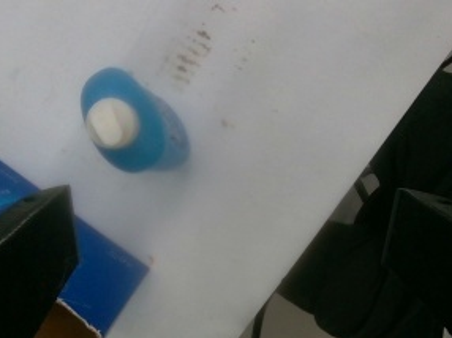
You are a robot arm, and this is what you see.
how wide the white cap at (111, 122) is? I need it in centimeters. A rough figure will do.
3
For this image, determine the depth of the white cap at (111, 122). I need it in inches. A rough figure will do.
8
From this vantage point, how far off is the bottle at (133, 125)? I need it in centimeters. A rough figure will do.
22
